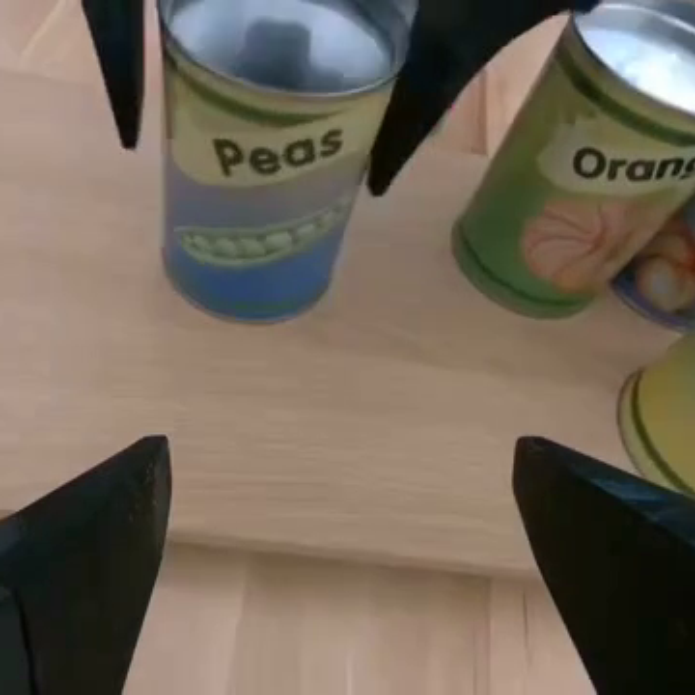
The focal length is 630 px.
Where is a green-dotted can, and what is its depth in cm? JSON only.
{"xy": [659, 87], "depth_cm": 17.8}
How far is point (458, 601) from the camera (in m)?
0.233
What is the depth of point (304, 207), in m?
0.184
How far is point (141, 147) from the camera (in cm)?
26.9
